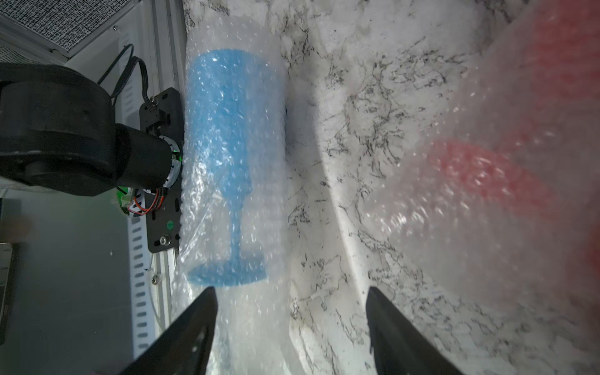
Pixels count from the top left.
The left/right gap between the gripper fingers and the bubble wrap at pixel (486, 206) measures 0.098 metres to the right.
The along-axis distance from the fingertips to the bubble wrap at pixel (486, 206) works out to 0.028 metres.
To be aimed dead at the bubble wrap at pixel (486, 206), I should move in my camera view up.
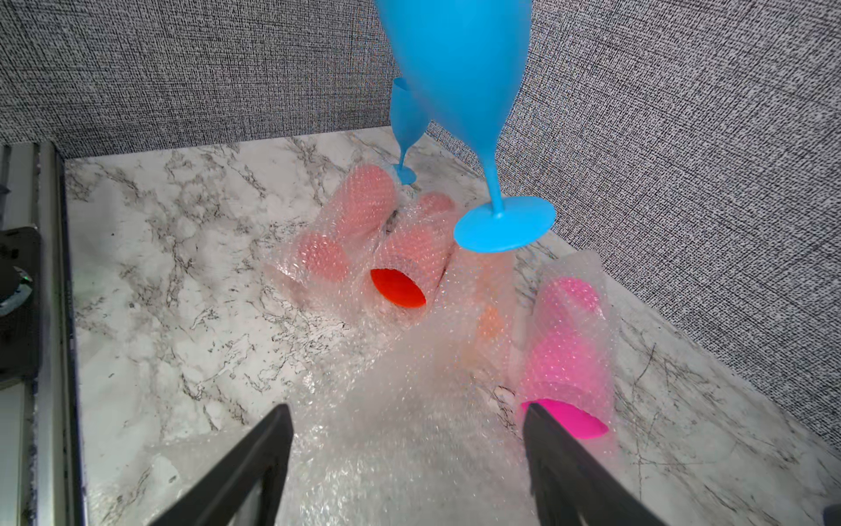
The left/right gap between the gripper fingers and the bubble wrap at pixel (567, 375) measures 0.159 metres to the right.
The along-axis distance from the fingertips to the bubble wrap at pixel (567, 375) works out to 0.156 metres.
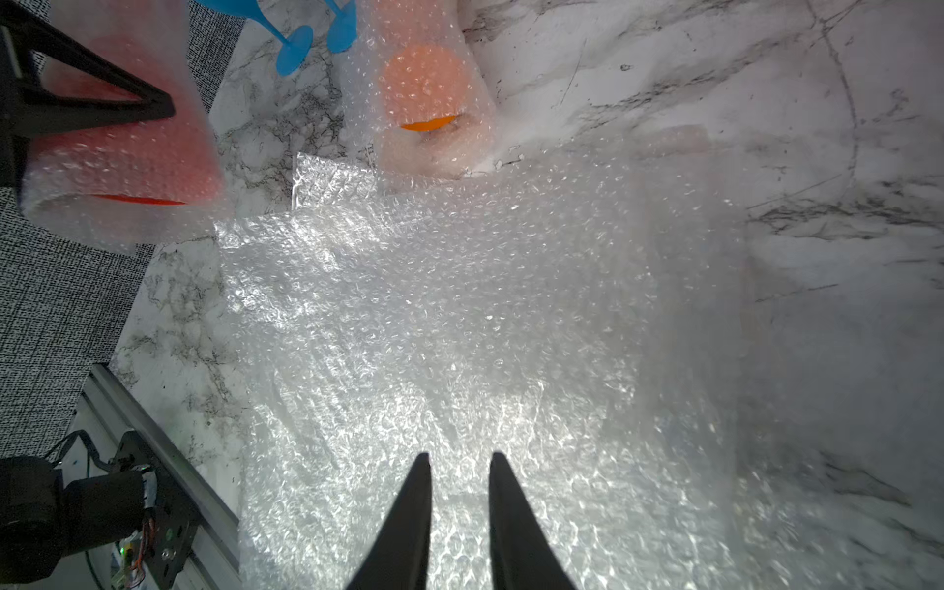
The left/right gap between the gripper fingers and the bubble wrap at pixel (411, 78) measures 0.038 metres to the left.
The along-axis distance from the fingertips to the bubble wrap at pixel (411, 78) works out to 0.214 metres.
